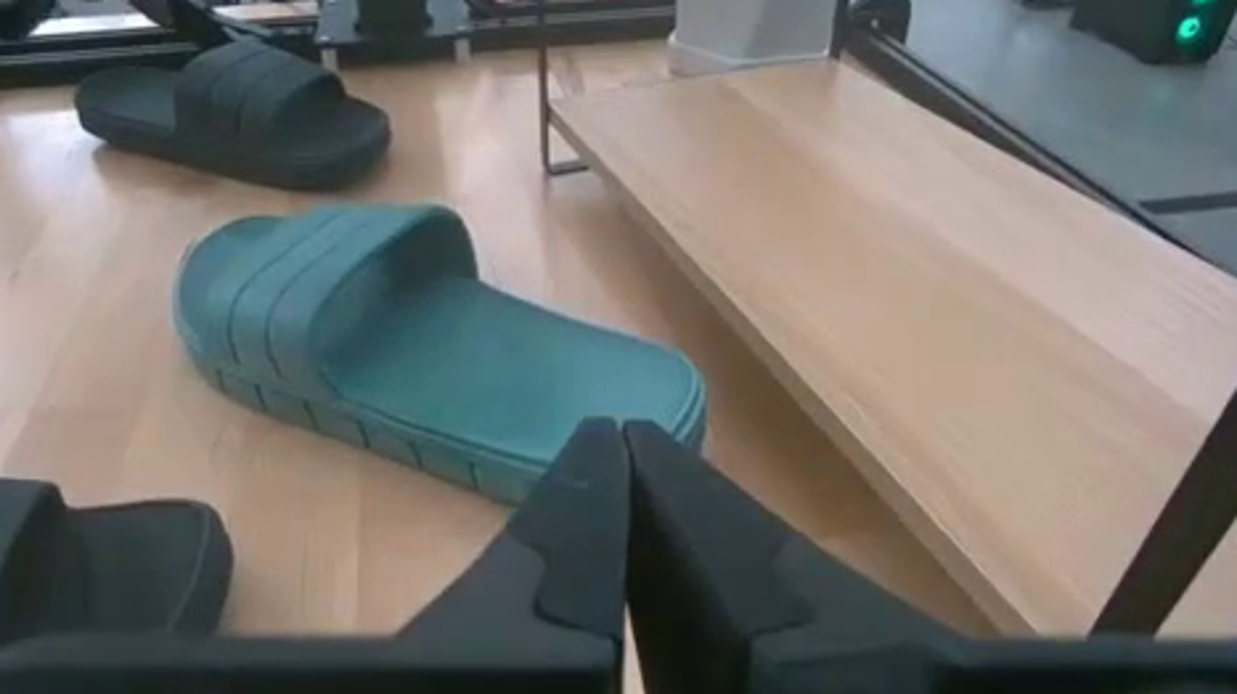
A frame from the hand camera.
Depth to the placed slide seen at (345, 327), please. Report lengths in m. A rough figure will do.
0.34 m
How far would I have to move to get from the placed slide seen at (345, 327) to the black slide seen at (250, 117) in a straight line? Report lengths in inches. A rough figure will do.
9 in
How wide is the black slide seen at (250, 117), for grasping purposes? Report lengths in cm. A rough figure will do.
9 cm
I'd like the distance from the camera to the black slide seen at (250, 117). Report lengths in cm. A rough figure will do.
51 cm
